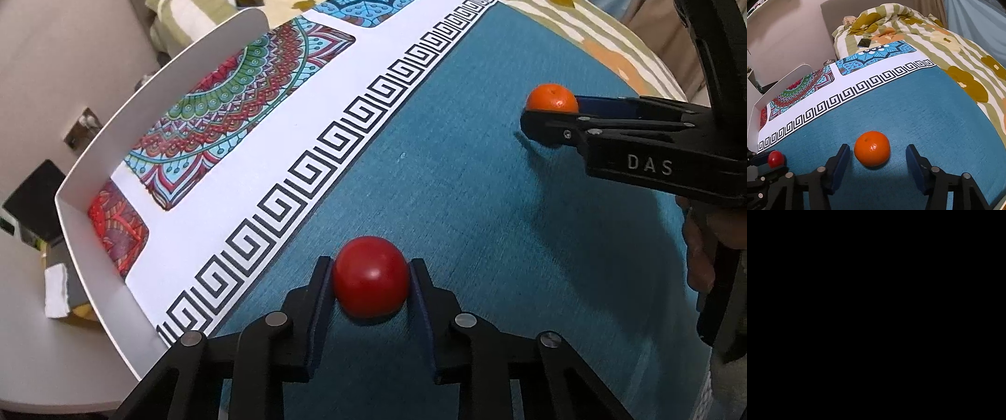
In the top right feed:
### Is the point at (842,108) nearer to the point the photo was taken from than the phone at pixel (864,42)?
yes

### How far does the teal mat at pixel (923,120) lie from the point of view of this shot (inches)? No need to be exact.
About 5 inches.

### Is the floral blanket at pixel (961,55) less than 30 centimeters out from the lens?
no

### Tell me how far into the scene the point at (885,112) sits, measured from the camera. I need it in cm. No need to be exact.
About 15 centimeters.

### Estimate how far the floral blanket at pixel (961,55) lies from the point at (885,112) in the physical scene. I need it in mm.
That's roughly 755 millimeters.

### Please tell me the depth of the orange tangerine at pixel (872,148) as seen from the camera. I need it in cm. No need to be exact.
I'd estimate 10 centimeters.

